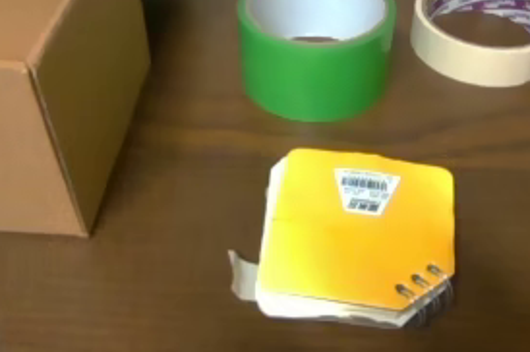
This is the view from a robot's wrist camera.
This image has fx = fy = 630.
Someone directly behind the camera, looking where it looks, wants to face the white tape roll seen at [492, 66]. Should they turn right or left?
right
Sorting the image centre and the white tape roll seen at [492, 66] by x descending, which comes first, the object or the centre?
the object
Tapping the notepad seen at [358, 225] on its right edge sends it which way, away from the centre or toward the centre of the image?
toward the centre
